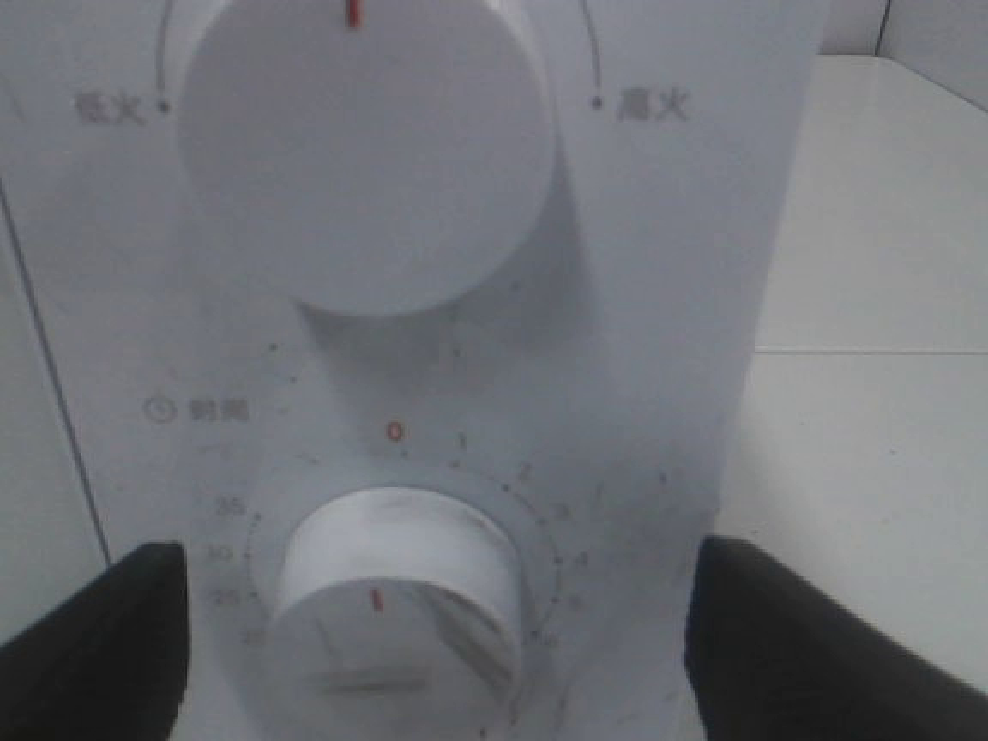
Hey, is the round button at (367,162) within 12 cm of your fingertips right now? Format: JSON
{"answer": true}
